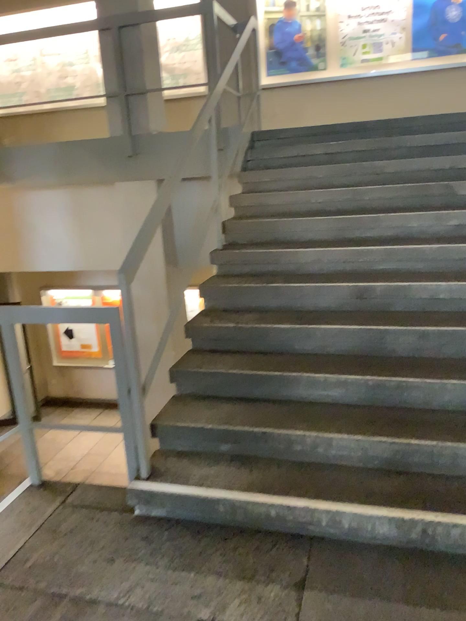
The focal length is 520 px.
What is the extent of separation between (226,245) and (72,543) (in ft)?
7.00

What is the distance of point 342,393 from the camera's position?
8.22 feet

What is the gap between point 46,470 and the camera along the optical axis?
8.56 ft

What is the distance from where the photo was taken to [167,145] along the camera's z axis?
4328 mm

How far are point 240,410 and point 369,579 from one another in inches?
36.9

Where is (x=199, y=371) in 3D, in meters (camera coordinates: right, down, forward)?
(-0.18, 0.36, 2.75)

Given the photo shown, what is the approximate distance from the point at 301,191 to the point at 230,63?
1.50m

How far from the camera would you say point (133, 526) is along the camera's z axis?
2.23m

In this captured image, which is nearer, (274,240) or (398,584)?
(398,584)

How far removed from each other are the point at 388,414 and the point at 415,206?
5.48ft

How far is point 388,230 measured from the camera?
337 centimetres

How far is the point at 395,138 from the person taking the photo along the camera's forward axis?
396 cm

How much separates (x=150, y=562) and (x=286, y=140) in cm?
337

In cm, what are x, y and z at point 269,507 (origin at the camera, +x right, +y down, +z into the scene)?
(16, 84, 213)

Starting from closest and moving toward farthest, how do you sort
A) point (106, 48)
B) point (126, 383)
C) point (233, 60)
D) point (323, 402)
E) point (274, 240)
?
point (126, 383)
point (323, 402)
point (274, 240)
point (106, 48)
point (233, 60)

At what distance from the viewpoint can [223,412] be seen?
2.53 meters

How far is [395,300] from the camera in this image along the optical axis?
2.85 metres

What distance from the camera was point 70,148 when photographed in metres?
4.52

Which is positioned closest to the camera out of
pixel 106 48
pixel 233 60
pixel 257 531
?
pixel 257 531

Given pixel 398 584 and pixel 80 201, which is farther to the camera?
pixel 80 201

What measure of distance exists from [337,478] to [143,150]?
3.19 m

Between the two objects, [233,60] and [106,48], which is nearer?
[106,48]

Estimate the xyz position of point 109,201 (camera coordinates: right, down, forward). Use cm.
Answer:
(-113, -94, 474)
